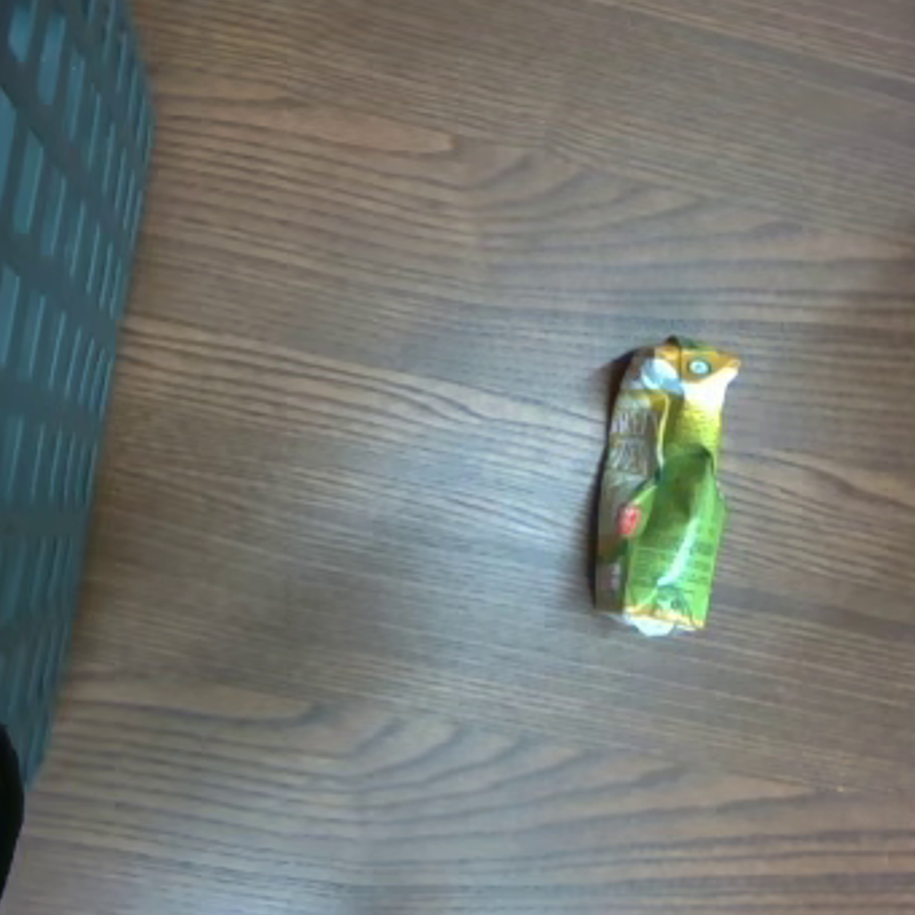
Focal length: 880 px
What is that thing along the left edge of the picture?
A blue-grey plastic basket

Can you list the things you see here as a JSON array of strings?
["crumpled green and yellow carton", "blue-grey slotted plastic basket", "wood-grain surface", "black object at the edge"]

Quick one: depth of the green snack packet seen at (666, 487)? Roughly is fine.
392 mm

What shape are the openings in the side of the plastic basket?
They are long, narrow slots.

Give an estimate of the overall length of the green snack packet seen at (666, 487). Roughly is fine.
139 mm

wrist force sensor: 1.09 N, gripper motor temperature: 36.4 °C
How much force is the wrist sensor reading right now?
1.09 N

